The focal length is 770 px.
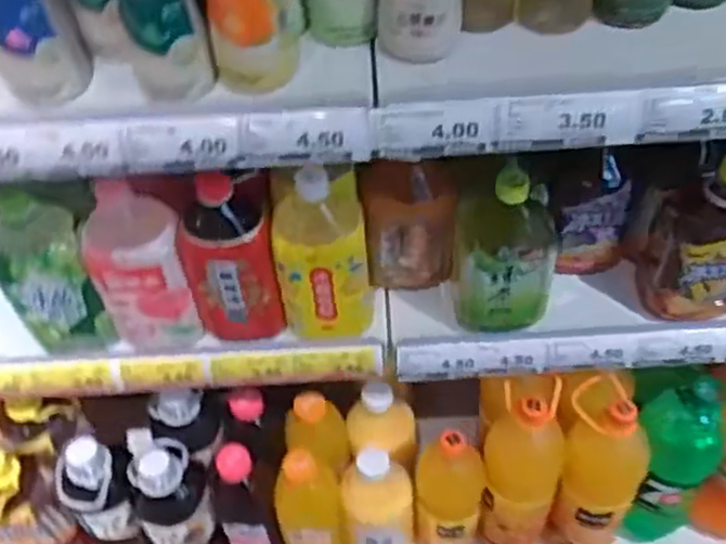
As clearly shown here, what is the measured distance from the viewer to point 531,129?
599 millimetres

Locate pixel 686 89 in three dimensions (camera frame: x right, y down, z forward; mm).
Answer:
(250, -141, 594)

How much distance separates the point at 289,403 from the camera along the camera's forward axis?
1046 mm

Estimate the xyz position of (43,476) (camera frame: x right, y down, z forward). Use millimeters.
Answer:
(-412, 263, 1008)

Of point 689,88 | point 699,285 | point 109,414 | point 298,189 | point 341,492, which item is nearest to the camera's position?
point 689,88

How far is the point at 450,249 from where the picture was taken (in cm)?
83.1

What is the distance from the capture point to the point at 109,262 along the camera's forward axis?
74.4 centimetres

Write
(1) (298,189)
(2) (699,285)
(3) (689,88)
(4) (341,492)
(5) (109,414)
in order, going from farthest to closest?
(5) (109,414)
(4) (341,492)
(2) (699,285)
(1) (298,189)
(3) (689,88)

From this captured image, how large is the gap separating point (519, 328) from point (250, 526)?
1.521 feet

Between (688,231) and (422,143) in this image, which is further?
(688,231)

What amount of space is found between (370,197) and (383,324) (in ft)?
0.523

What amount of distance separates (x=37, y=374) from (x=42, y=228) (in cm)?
21.6

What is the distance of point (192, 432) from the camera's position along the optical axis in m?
1.038

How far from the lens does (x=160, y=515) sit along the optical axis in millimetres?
991

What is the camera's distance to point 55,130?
0.607 metres

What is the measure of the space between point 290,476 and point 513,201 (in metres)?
0.465

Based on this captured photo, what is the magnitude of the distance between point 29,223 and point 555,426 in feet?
2.099

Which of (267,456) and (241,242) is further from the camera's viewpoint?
(267,456)

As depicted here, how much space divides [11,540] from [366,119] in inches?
29.96

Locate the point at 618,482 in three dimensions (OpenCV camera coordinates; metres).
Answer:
(0.322, 0.265, 0.975)

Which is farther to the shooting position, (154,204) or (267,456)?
(267,456)

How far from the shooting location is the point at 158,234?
2.475 ft

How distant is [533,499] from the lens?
1.011m
